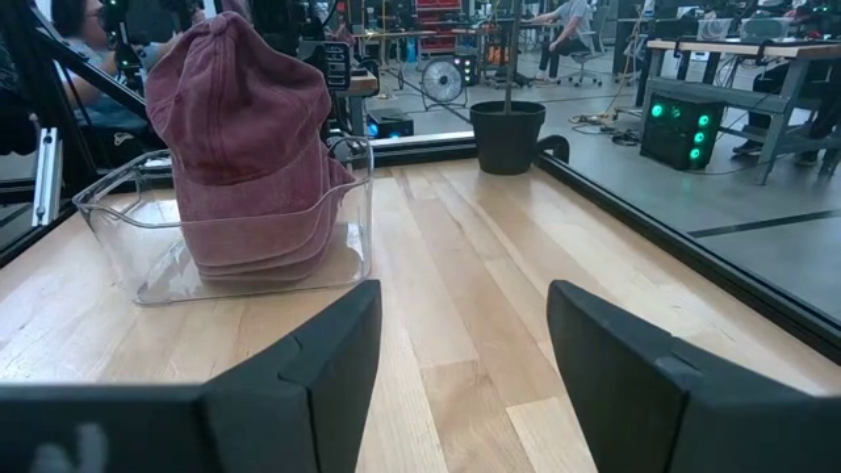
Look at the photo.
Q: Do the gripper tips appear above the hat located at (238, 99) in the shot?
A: no
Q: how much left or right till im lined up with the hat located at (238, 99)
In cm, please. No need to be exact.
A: 17 left
